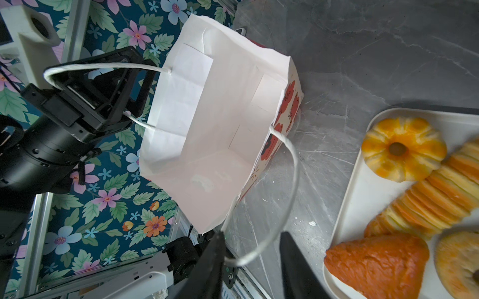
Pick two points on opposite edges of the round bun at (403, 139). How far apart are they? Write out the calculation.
Real size ≈ 7.9 cm
Opposite edges: (402, 117), (405, 180)
Size in pixels = √((405 - 402)² + (180 - 117)²) = 63 px
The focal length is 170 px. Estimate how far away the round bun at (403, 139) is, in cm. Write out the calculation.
Distance = focal length · real size / size in pixels = 170 · 7.9 / 63 = 21.3 cm
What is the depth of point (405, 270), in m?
0.196
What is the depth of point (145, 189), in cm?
64.6
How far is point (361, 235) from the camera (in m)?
0.279
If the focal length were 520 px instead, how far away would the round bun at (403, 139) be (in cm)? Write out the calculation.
Distance = focal length · real size / size in pixels = 520 · 7.9 / 63 = 65.2 cm
